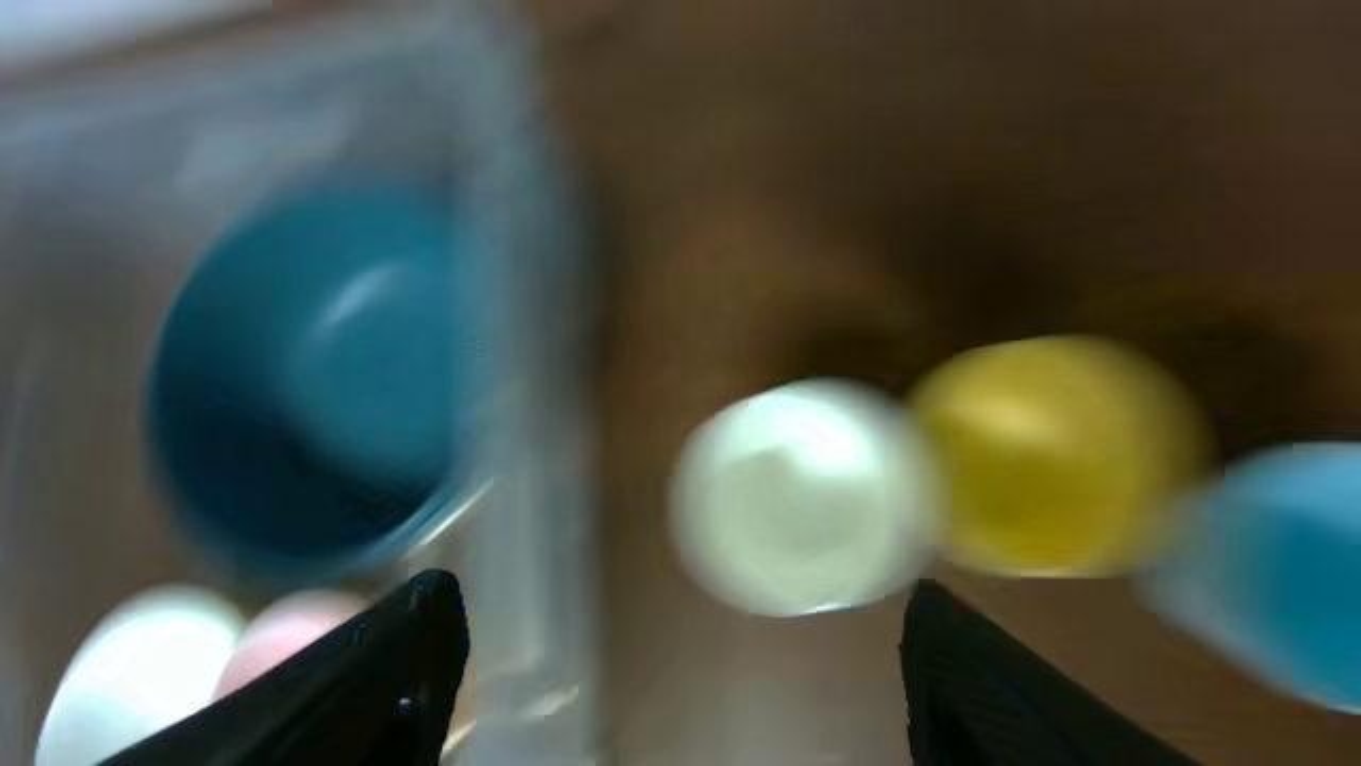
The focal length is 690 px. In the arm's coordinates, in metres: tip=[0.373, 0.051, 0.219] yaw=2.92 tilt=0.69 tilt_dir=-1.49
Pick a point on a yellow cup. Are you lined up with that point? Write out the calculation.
Yellow cup: pixel (1057, 452)
Where the gripper would land if it went straight down: (781, 578)
Gap right in the image ≈ 0.094 m
Gap up in the image ≈ 0.042 m
Image right, in the arm's axes = (cos(yaw), sin(yaw)) = (cos(2.92), sin(2.92)) = (-0.976, 0.220)
Image up, in the arm's axes = (-sin(yaw), cos(yaw)) = (-0.220, -0.976)
Move = gap right × image right + gap up × image up = 0.094 × (-0.976, 0.220) + 0.042 × (-0.220, -0.976) = (-0.101, -0.020) m
Goal = tip + move = (0.373, 0.051) + (-0.101, -0.020) = (0.272, 0.031) m
Distance to move = √((-0.101)² + (-0.020)²) = 0.103 m
Lined up (within 0.02 m)? 0.103 ≥ 0.02, so no
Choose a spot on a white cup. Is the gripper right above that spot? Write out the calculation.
White cup: pixel (798, 494)
Where the gripper would land if it went straight down: (781, 578)
Gap right in the image ≈ 0.007 m
Gap up in the image ≈ 0.028 m
Image right, in the arm's axes = (cos(yaw), sin(yaw)) = (cos(2.92), sin(2.92)) = (-0.976, 0.220)
Image up, in the arm's axes = (-sin(yaw), cos(yaw)) = (-0.220, -0.976)
Move = gap right × image right + gap up × image up = 0.007 × (-0.976, 0.220) + 0.028 × (-0.220, -0.976) = (-0.013, -0.026) m
Goal = tip + move = (0.373, 0.051) + (-0.013, -0.026) = (0.360, 0.025) m
Distance to move = √((-0.013)² + (-0.026)²) = 0.029 m
Lined up (within 0.02 m)? 0.029 ≥ 0.02, so no
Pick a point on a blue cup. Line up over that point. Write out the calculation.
Blue cup: pixel (1277, 575)
Where the gripper would land if it went straight down: (781, 578)
Gap right in the image ≈ 0.150 m
Gap up in the image ≈ 0.002 m
Image right, in the arm's axes = (cos(yaw), sin(yaw)) = (cos(2.92), sin(2.92)) = (-0.976, 0.220)
Image up, in the arm's axes = (-sin(yaw), cos(yaw)) = (-0.220, -0.976)
Move = gap right × image right + gap up × image up = 0.150 × (-0.976, 0.220) + 0.002 × (-0.220, -0.976) = (-0.147, 0.031) m
Goal = tip + move = (0.373, 0.051) + (-0.147, 0.031) = (0.226, 0.082) m
Distance to move = √((-0.147)² + 0.031²) = 0.150 m
Lined up before the move (within 0.02 m)? 0.150 ≥ 0.02, so no
